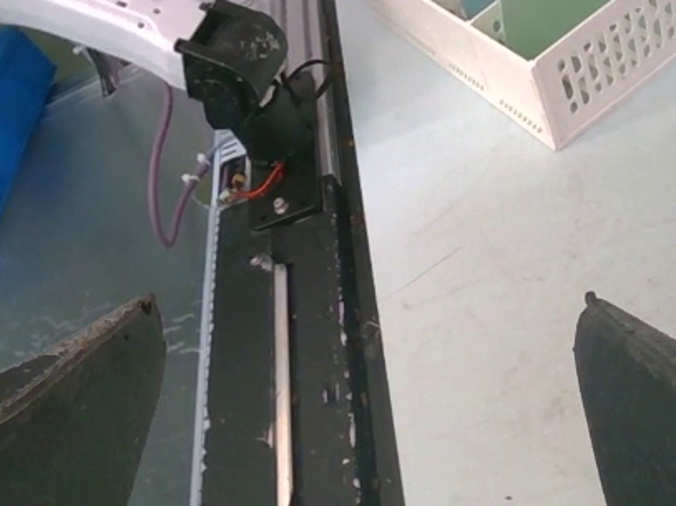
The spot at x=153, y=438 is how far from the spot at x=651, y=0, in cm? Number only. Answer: 49.7
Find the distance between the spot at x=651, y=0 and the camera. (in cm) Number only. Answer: 50.1
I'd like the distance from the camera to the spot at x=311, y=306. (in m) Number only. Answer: 0.571
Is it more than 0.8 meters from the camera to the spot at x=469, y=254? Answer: No.
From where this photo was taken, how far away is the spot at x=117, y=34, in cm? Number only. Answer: 58.9
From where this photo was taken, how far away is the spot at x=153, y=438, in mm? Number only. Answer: 564
